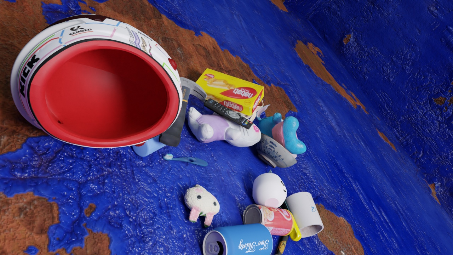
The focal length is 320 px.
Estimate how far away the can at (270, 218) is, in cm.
80.6
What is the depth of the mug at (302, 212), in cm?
91.9
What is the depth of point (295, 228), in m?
0.90
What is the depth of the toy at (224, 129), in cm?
91.0
